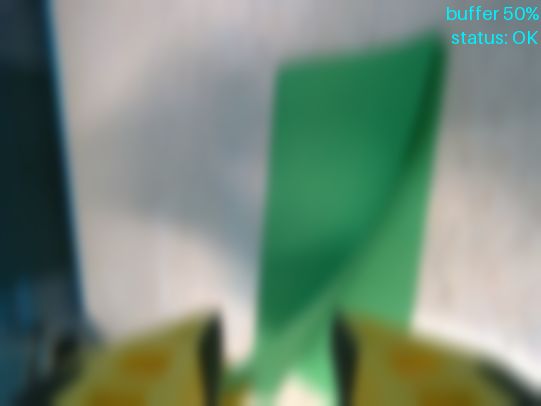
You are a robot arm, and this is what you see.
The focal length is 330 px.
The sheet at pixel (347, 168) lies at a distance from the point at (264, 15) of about 11 centimeters.
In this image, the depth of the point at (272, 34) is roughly 20 centimeters.
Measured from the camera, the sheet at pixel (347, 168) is 17 centimeters away.
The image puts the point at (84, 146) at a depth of 52 centimeters.
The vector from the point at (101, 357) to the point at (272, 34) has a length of 19 centimeters.
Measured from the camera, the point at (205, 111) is 26 centimeters away.
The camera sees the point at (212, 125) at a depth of 26 centimeters.
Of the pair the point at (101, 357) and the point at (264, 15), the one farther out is the point at (264, 15).
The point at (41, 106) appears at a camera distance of 63 centimeters.
